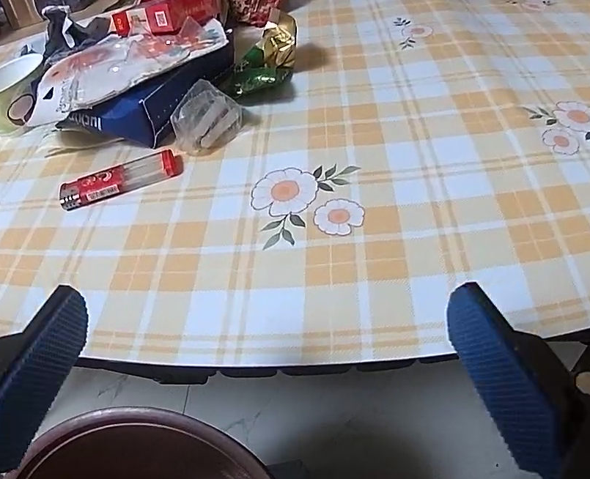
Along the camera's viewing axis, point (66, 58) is 13.4 inches out.
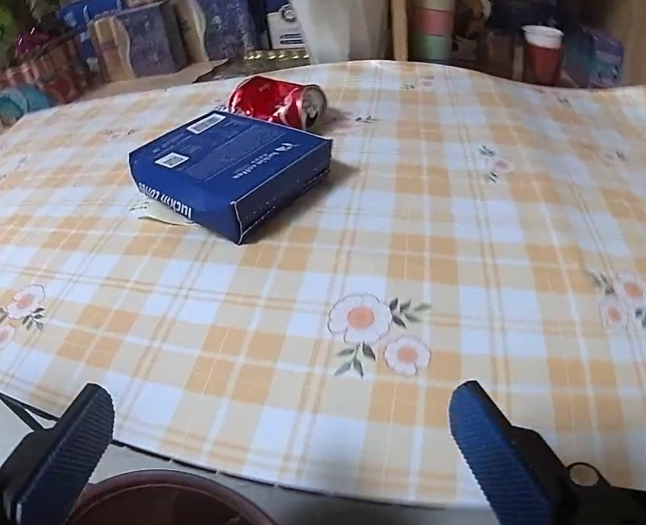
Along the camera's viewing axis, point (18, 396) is 8.6 inches out.
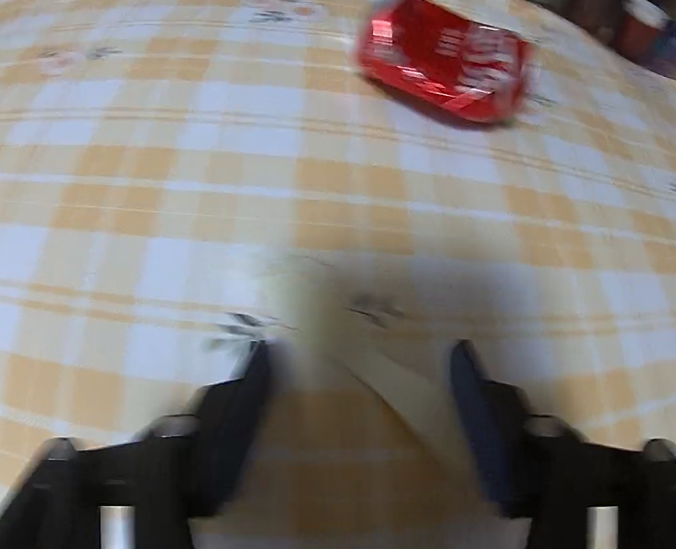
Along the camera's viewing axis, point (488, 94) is 7.3 inches out.
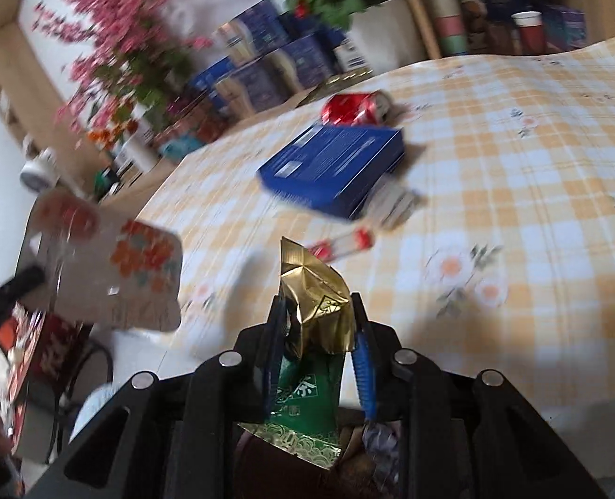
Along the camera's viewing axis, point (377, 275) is 9.1 inches out.
